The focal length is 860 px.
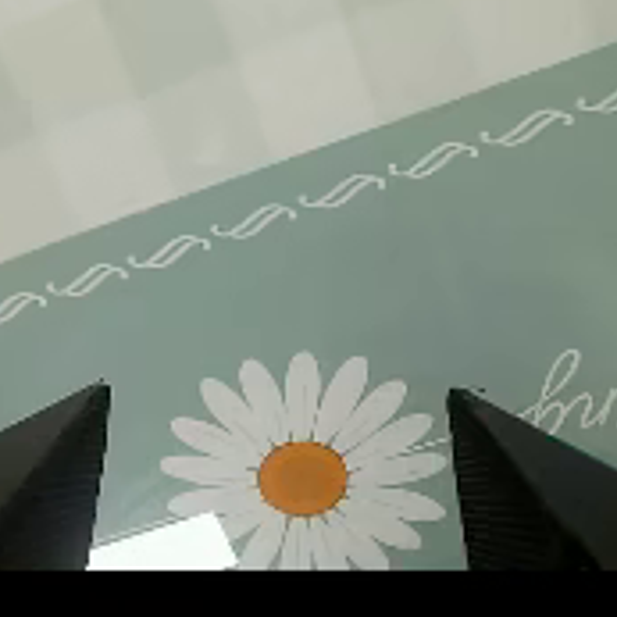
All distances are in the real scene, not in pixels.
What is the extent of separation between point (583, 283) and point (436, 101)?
0.09 meters

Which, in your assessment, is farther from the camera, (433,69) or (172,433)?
(172,433)

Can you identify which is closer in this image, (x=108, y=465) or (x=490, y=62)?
(x=490, y=62)

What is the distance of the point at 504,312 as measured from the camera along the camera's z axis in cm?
33.7

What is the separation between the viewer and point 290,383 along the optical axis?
347 mm

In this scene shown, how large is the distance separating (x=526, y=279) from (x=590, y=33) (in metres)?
0.09

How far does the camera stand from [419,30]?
297 millimetres

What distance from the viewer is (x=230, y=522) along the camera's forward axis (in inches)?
14.59

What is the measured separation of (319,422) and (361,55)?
0.482 ft

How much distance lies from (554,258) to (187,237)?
14.0cm

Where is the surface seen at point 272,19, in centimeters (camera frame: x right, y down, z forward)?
(-1.2, -10.1, 29.5)

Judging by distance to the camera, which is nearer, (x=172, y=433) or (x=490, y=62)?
(x=490, y=62)

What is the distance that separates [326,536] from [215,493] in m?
0.05

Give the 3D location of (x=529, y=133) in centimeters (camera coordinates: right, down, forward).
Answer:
(8.0, -6.4, 31.1)

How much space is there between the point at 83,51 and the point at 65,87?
0.57 inches

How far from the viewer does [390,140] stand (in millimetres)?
312

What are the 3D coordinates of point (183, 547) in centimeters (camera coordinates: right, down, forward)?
(-5.4, 10.4, 37.6)

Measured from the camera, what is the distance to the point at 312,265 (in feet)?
1.08

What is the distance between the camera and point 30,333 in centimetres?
33.8

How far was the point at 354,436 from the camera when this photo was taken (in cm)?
35.6

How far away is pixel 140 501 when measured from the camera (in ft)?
1.20
